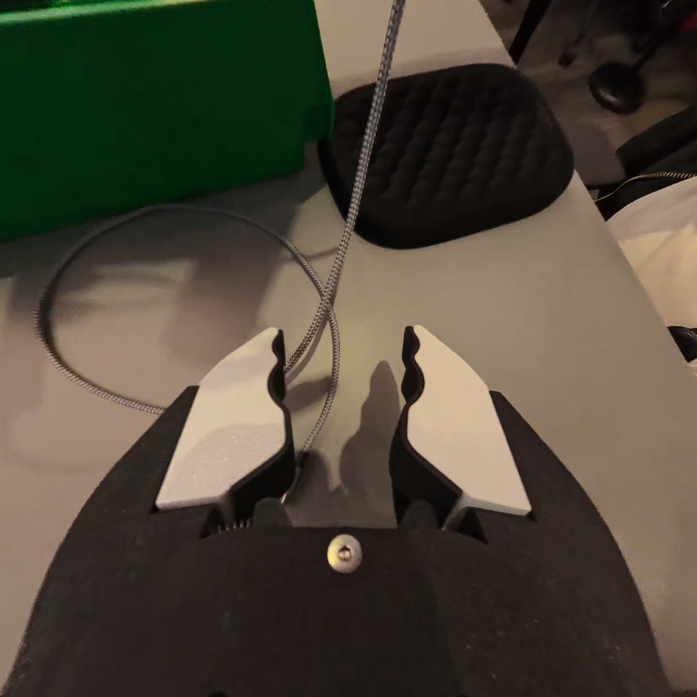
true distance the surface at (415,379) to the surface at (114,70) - 17 cm
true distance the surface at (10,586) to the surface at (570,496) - 24 cm
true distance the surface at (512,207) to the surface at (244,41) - 18 cm
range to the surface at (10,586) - 14 cm
